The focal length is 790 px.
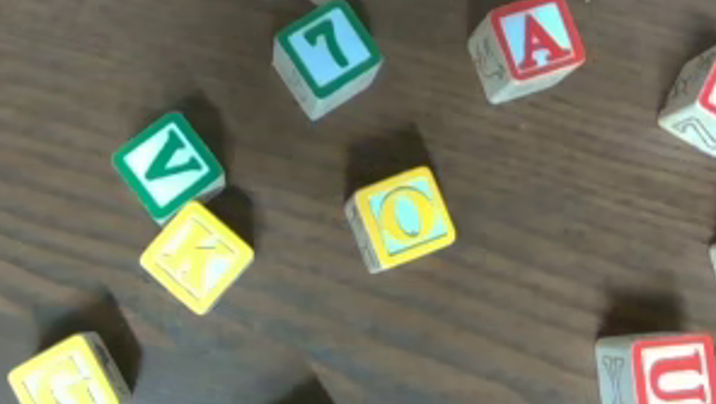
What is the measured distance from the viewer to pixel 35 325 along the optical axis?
0.290 metres

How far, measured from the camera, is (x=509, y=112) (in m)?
0.330

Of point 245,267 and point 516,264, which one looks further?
point 516,264

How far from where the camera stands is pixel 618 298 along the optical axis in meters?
0.325

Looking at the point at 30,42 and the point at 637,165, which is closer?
the point at 30,42

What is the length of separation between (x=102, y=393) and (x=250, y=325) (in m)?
0.064

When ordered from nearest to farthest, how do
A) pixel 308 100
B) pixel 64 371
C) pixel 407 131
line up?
pixel 64 371, pixel 308 100, pixel 407 131

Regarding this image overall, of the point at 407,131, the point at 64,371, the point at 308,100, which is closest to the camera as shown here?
the point at 64,371

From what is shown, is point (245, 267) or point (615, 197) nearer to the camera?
point (245, 267)

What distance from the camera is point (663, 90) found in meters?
0.341

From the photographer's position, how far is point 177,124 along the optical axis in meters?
0.279

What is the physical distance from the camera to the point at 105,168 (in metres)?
0.303

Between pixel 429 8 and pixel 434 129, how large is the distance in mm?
50

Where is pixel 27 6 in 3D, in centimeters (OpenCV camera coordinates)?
(-13.4, -8.0, 30.8)

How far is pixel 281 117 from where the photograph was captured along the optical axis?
0.316 m

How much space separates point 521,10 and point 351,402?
161 millimetres

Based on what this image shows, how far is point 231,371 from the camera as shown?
29.8 cm

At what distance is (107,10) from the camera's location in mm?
312

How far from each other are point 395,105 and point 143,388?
0.492 ft

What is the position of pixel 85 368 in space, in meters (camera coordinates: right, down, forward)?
(-0.095, 0.058, 0.262)

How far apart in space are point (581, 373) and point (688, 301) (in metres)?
0.052

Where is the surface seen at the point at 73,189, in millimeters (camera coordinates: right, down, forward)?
(-113, -5, 300)

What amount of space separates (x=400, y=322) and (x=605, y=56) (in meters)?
0.138
